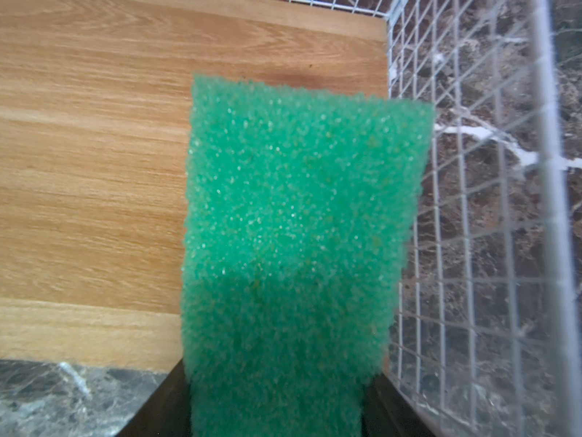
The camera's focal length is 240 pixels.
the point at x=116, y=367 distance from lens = 0.10 m
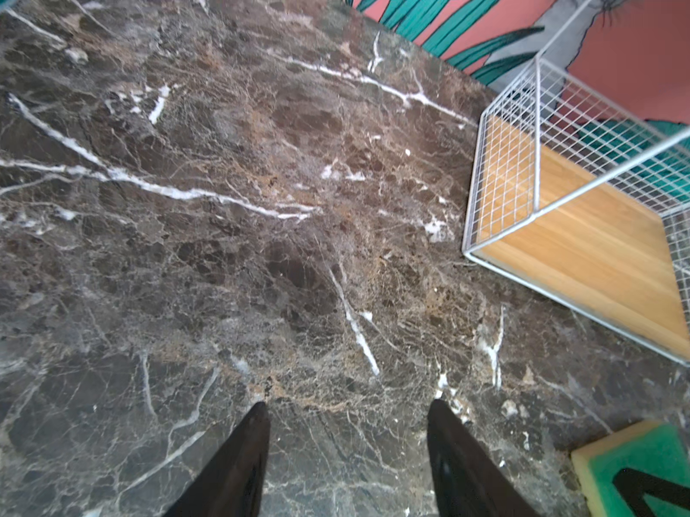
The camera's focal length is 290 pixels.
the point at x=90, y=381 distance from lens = 0.17 m
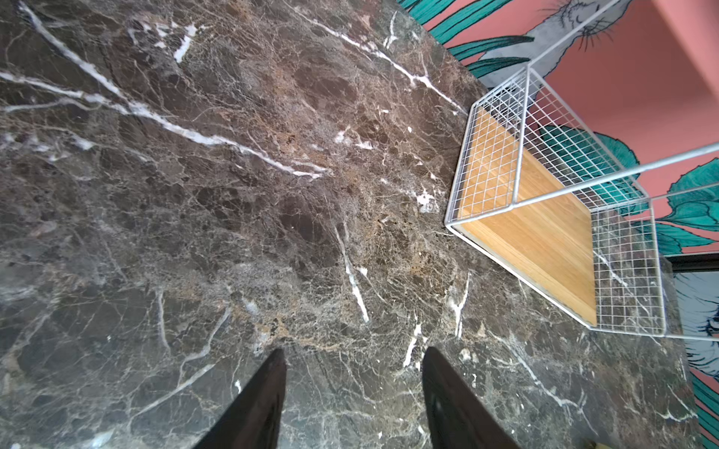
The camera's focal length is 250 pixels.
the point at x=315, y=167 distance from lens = 0.24 m
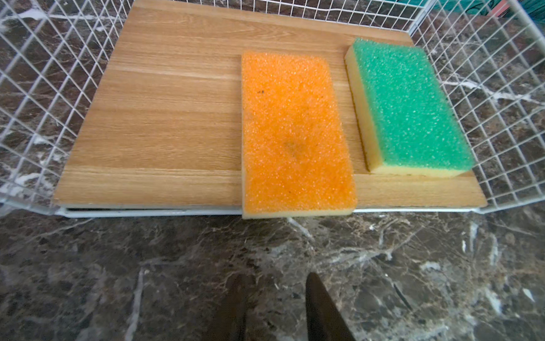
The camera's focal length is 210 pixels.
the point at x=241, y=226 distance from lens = 0.14 m
